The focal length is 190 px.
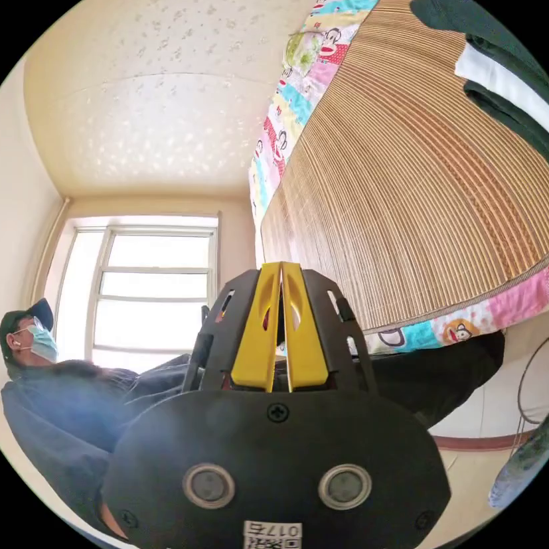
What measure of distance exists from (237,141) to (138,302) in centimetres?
193.2

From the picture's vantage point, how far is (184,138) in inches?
52.72

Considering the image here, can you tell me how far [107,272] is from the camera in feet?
5.56

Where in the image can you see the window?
(151, 289)

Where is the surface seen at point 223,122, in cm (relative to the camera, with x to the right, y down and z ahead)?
(-44.4, -130.7, 127.1)

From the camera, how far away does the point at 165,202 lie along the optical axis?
1.92 metres

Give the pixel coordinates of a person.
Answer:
(58, 402)

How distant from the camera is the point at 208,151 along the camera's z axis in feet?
5.04

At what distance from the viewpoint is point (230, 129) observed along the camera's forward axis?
4.448ft

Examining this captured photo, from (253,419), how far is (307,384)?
2.4cm

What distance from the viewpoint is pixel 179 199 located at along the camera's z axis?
6.508 ft

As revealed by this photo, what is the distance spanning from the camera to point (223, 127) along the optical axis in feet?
4.33

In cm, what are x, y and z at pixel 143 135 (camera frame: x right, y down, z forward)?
(-121.4, -126.8, 117.9)

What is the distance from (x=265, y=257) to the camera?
130.4 centimetres
